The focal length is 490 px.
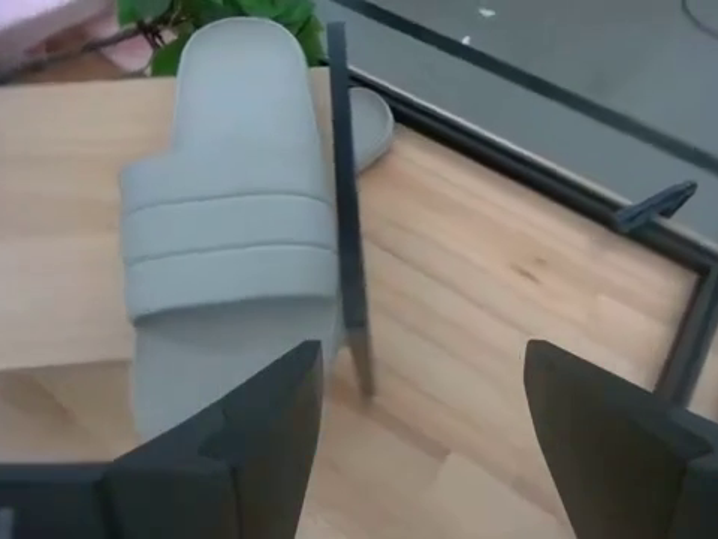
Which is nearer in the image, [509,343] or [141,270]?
[141,270]

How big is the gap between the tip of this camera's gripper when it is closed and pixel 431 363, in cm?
27.5

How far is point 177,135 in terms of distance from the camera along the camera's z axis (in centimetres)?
28.2

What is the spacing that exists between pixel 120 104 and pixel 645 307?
1.429 ft

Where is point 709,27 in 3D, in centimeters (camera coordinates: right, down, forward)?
(133.3, -91.8, 176.1)

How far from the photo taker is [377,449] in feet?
1.13

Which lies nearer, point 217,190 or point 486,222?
point 217,190

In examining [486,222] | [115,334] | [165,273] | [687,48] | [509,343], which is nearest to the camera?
[165,273]

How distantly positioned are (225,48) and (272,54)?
32 mm

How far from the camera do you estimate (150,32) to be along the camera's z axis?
42.0cm

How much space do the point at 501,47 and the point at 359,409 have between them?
173.5cm

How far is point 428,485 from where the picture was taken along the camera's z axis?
1.091ft

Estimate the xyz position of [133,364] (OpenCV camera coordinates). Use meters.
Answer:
(-0.100, 0.042, 0.220)

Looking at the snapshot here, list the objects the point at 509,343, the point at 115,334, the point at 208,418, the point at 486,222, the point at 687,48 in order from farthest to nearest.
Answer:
1. the point at 687,48
2. the point at 486,222
3. the point at 509,343
4. the point at 115,334
5. the point at 208,418

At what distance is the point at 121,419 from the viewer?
375mm

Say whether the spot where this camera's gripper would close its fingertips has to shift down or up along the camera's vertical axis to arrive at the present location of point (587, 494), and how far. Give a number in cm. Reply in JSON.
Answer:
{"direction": "down", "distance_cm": 1.9}

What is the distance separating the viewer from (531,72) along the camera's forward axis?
1686 millimetres

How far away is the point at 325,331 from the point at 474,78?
5.470 feet

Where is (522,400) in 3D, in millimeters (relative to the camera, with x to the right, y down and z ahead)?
(124, 99, 357)

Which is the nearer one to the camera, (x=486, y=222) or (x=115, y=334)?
(x=115, y=334)

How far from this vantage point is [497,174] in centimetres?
46.8

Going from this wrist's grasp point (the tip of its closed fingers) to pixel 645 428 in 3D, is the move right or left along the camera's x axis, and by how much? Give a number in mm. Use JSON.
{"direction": "right", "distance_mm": 24}

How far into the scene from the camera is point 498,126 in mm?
1584

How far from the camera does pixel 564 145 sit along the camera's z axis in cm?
154.4

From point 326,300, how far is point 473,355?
0.20 m

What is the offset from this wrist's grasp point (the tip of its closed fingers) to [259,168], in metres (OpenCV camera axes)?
(-0.061, -0.065, 0.116)

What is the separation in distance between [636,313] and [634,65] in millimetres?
1680
